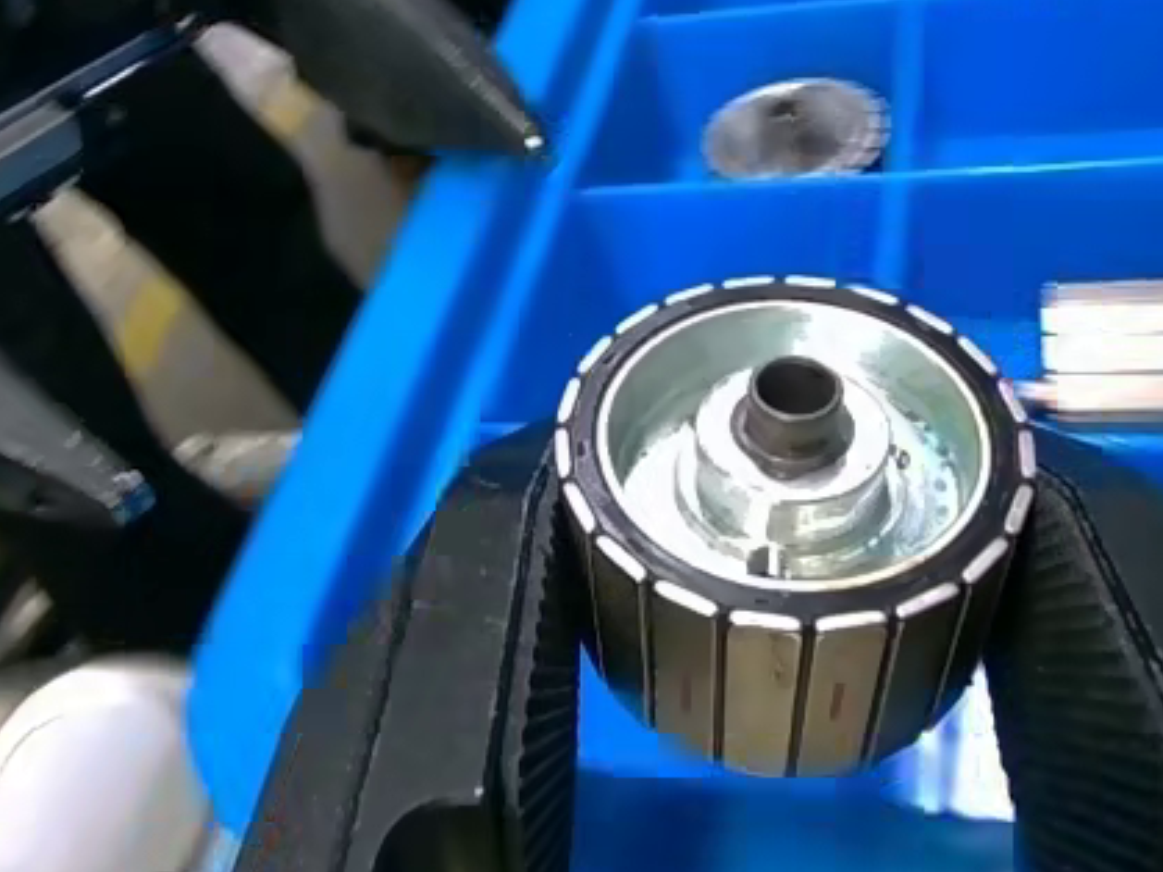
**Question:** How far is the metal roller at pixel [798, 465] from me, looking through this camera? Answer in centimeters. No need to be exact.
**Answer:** 8

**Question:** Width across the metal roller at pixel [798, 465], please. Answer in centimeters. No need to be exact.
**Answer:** 3

